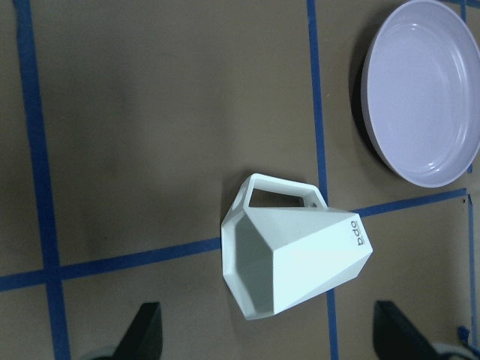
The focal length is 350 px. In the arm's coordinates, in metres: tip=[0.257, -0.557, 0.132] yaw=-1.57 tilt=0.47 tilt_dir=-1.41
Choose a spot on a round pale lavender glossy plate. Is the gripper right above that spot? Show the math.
Round pale lavender glossy plate: pixel (421, 76)
Going straight down, the gripper lands at: (184, 248)
Gap right in the picture ≈ 0.280 m
Gap up in the picture ≈ 0.166 m
Picture right, in the arm's axes = (cos(yaw), sin(yaw)) = (cos(-1.57), sin(-1.57)) = (0.001, -1.000)
Picture up, in the arm's axes = (-sin(yaw), cos(yaw)) = (1.000, 0.001)
Move = gap right × picture right + gap up × picture up = 0.280 × (0.001, -1.000) + 0.166 × (1.000, 0.001) = (0.166, -0.280) m
New position = tip + move = (0.257, -0.557) + (0.166, -0.280) = (0.423, -0.837) m
Length of the move = √(0.166² + (-0.280)²) = 0.326 m
Lined up (within 0.02 m)? 0.326 ≥ 0.02, so no
